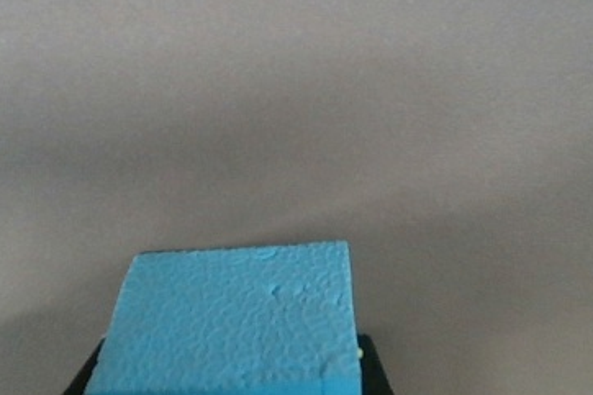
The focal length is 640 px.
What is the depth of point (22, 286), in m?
0.178
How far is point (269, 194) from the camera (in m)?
0.168
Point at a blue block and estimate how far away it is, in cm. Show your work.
Position in the image: (226, 390)
Endpoints: (90, 381), (359, 381)
Apparent size = 359 - 90 = 269 px
Physical size ≈ 5.3 cm
Distance from the camera = focal length × physical size / apparent size = 640 × 5.3 / 269 = 12.6 cm
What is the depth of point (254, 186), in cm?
16.8
